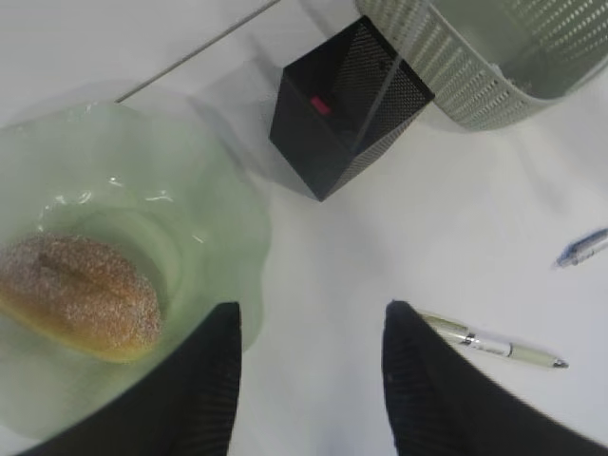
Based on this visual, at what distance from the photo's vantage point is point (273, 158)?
39.3 centimetres

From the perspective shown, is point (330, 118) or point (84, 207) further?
point (330, 118)

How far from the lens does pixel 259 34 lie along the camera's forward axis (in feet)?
1.385

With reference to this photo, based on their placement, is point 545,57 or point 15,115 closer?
point 15,115

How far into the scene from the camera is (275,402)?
1.136ft

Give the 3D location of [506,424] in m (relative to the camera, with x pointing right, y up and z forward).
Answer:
(0.029, -0.031, 0.068)

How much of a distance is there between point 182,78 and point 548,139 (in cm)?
34.0

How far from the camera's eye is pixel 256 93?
40.5 cm

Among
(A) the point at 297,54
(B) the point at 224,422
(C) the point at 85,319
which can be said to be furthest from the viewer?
(A) the point at 297,54

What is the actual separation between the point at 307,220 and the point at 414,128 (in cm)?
13.4

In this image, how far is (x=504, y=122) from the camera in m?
0.371

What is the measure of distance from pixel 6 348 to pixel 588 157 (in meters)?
0.509

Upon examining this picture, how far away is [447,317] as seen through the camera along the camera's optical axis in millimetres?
386

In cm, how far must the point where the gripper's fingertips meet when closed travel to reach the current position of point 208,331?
3.1

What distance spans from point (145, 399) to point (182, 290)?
277 millimetres

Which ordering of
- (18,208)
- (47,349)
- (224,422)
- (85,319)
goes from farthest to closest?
(18,208) > (47,349) > (85,319) > (224,422)

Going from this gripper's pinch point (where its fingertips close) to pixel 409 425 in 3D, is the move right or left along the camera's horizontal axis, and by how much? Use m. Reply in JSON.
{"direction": "right", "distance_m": 0.019}

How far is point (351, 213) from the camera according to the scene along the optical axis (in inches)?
15.49

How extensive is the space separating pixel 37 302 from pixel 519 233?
37.5 centimetres

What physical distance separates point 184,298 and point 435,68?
263 millimetres

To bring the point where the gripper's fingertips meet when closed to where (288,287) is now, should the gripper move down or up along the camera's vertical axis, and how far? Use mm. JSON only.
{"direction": "down", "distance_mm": 27}

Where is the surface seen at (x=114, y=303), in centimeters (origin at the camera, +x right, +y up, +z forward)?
(-11.4, -5.4, 28.1)

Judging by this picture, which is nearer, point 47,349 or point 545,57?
point 47,349

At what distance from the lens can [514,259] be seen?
1.343 ft

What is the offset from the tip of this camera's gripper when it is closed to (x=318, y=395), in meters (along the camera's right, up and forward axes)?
(0.008, -0.105, 0.232)

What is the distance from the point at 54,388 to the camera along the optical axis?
1.040 feet

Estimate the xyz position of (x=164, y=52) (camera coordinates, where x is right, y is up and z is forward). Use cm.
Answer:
(-11.8, 13.6, 39.9)
